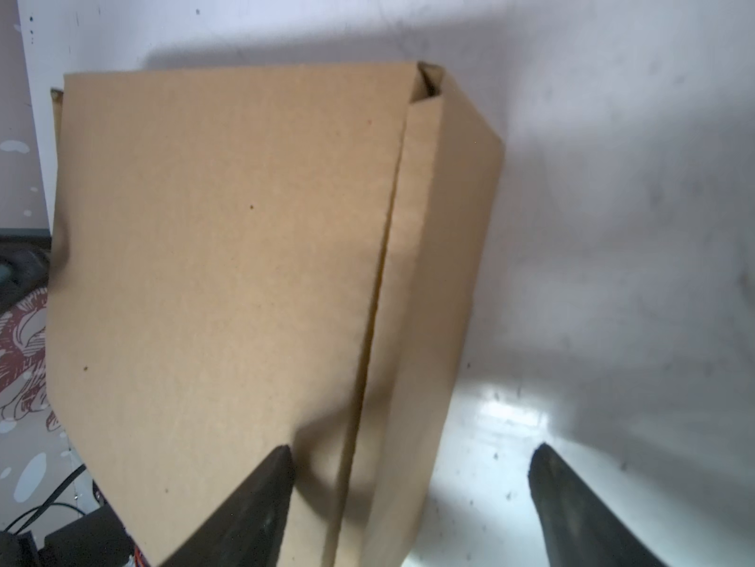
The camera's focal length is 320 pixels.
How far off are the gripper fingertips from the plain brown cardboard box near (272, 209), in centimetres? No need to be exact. 8 cm.
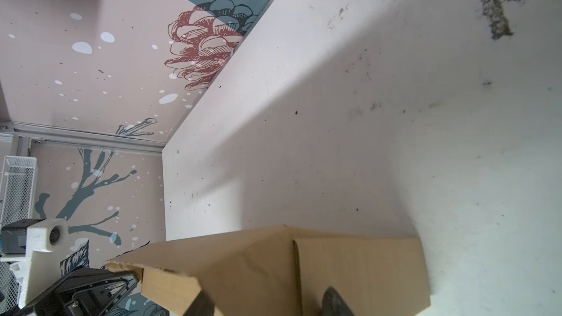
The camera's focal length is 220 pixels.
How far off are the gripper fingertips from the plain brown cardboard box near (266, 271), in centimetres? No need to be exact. 1 cm.
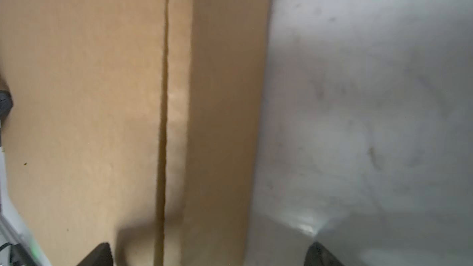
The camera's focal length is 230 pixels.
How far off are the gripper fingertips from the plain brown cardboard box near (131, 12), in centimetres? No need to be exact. 9 cm.
